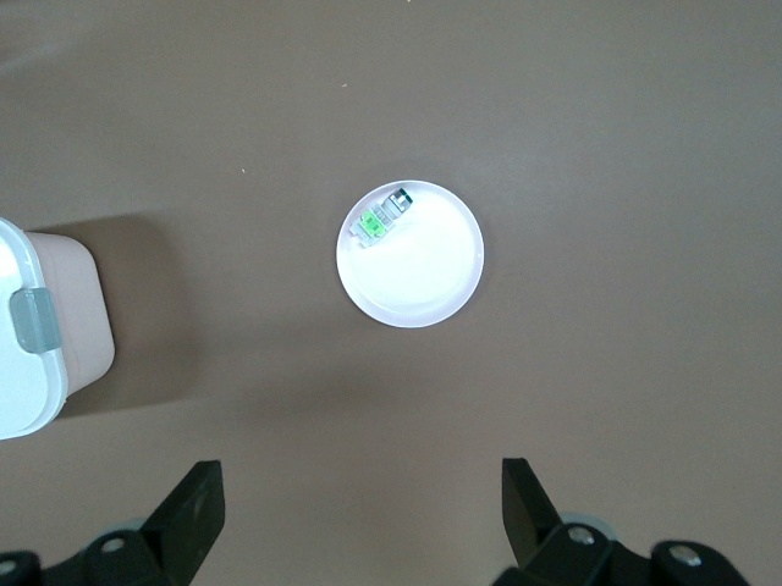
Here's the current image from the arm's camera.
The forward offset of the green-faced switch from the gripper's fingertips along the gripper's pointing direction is 0.427 m.
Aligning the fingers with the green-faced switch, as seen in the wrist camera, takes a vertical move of 0.102 m up.
